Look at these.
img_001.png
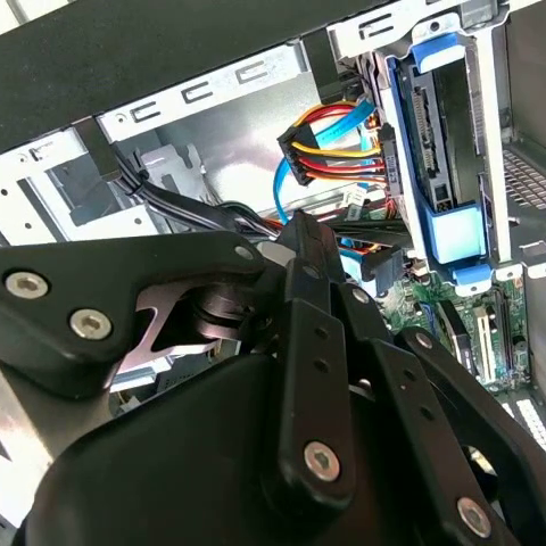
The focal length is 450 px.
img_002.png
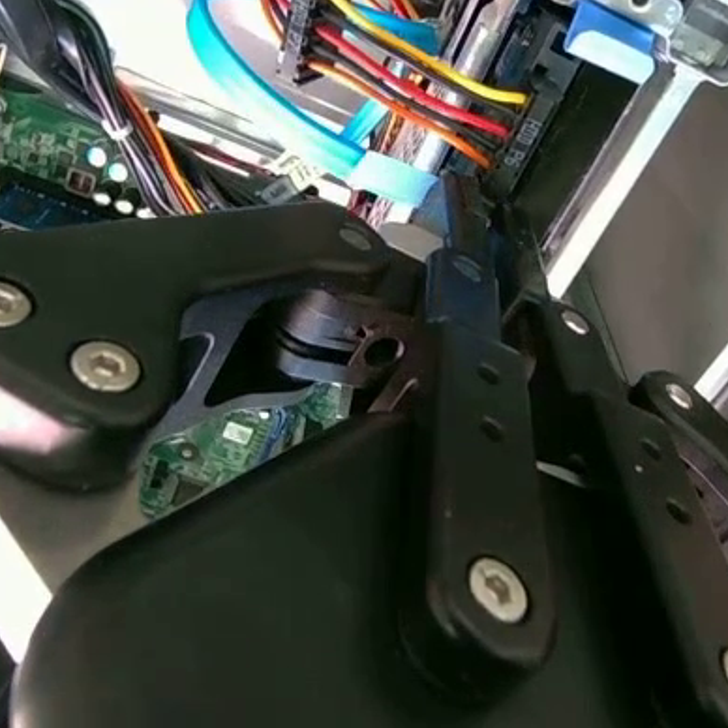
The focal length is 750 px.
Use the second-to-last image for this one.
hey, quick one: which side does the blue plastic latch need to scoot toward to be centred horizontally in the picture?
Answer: left
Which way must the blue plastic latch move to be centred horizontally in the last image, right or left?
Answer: left
